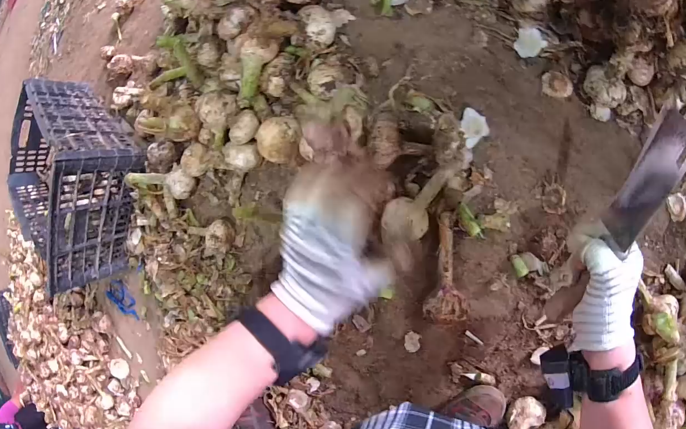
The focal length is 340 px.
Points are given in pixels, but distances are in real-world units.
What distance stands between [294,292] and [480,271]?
0.236m

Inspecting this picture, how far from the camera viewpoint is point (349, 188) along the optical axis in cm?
26.9

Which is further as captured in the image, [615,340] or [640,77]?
[640,77]

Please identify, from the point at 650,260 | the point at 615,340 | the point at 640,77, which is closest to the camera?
the point at 615,340

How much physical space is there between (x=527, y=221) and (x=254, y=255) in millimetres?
398

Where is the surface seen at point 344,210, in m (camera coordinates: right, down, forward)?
(0.001, -0.003, 0.268)

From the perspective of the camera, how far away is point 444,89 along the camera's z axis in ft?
1.276

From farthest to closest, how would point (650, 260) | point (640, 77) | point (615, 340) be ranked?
point (650, 260), point (640, 77), point (615, 340)

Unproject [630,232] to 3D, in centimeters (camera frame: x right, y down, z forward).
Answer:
(23.7, 1.1, 21.0)

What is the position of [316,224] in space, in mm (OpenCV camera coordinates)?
(-21, 8, 278)

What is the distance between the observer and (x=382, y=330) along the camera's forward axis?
17.93 inches

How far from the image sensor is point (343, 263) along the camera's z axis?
0.274m

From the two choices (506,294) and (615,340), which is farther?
(506,294)

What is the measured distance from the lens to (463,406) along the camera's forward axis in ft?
1.303

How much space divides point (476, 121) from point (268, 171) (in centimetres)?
30.1

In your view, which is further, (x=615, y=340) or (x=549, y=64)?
(x=549, y=64)

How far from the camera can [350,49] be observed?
424 millimetres

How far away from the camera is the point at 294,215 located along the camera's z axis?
0.302m

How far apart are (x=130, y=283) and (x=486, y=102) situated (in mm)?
798

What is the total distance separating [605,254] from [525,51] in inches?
9.85

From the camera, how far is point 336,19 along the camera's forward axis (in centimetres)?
41.3

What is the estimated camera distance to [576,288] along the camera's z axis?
0.869 ft

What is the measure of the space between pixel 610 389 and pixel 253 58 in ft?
1.726
